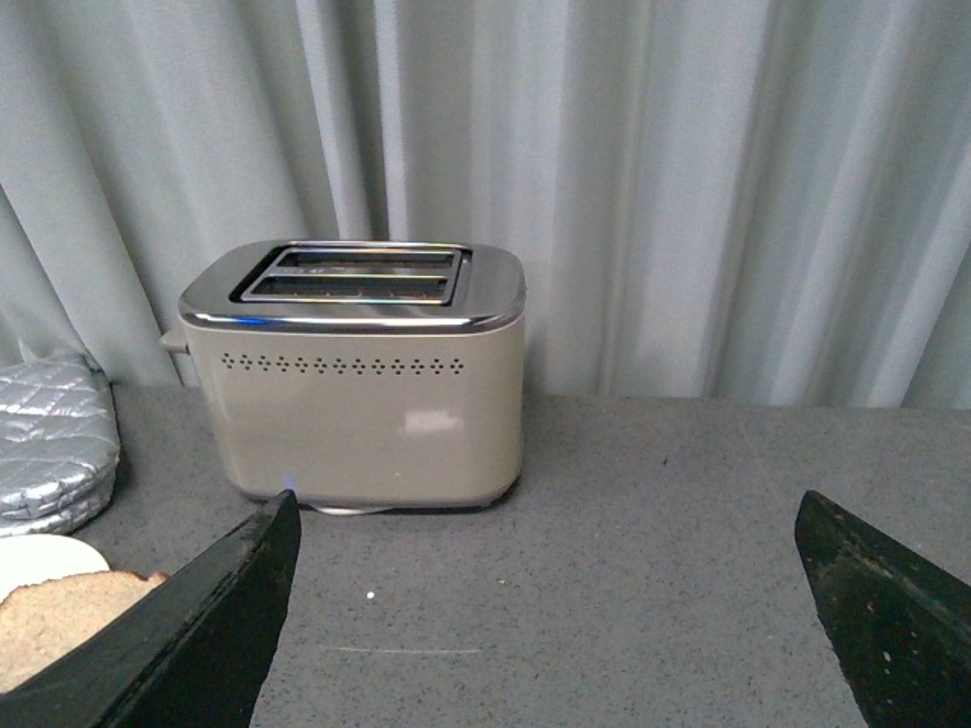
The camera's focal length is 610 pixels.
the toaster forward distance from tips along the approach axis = 11 in
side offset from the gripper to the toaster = left 4 in
